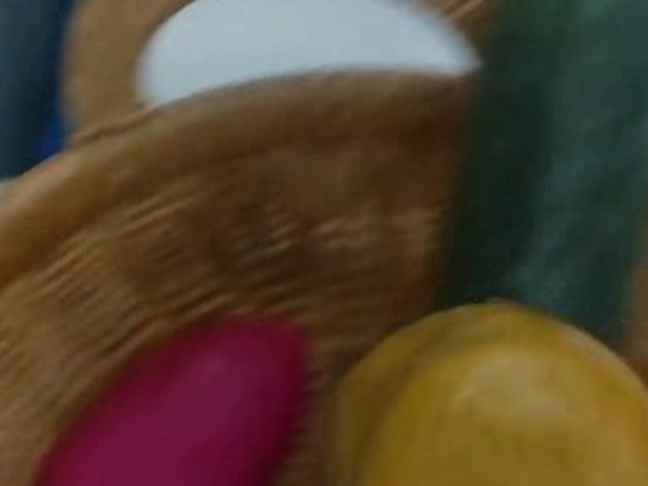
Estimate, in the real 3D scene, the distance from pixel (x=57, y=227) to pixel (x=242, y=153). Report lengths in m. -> 0.042 m.
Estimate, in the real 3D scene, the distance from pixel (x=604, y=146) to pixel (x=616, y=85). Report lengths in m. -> 0.009 m.
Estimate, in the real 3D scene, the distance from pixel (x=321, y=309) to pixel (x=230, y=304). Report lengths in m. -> 0.020 m.
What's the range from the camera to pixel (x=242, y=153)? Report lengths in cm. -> 30.0 cm.
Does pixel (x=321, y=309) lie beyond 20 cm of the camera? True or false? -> True.
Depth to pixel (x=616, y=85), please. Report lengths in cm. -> 21.5 cm.
